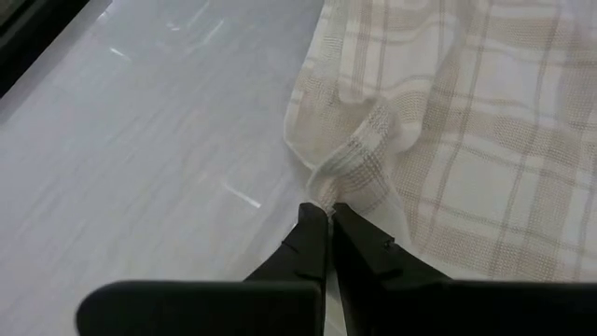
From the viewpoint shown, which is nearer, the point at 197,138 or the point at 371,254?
the point at 371,254

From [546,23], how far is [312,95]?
159 mm

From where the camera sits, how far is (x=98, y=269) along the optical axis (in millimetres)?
174

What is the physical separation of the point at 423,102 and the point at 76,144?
0.22m

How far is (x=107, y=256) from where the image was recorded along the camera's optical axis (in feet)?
0.58

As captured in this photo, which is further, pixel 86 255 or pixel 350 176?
pixel 86 255

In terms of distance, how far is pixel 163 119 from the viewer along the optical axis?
0.641 ft

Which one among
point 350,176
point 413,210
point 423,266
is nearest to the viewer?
point 423,266

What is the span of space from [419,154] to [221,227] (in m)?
0.12

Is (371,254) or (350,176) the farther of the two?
(350,176)

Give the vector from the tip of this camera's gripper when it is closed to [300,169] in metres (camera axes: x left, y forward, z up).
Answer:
(0.010, 0.074, 0.021)

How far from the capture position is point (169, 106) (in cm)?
19.7

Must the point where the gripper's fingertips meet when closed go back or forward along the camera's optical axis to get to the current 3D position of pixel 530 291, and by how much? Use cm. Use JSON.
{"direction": "back", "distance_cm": 7.5}

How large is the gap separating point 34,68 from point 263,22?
16.3 cm

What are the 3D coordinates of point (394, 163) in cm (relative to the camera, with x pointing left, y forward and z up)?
(-5.3, 17.1, 0.5)

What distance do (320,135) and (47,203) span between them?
0.17 metres

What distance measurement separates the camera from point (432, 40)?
187 millimetres

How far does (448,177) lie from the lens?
173 mm

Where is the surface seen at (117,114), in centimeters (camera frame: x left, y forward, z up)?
(12.1, 19.7, 3.8)

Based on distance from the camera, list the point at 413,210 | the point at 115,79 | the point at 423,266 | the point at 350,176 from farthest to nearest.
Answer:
the point at 115,79 → the point at 413,210 → the point at 350,176 → the point at 423,266

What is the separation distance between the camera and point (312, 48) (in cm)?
19.1

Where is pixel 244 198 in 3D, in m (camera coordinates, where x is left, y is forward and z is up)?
(0.034, 0.181, -0.016)

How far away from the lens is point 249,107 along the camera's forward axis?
7.67 inches

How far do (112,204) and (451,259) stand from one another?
19.9 cm

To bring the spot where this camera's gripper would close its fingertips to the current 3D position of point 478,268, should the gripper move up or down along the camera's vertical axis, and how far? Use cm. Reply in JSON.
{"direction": "down", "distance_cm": 3.2}

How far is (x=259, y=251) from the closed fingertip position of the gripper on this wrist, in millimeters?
76

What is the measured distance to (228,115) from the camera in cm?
19.4
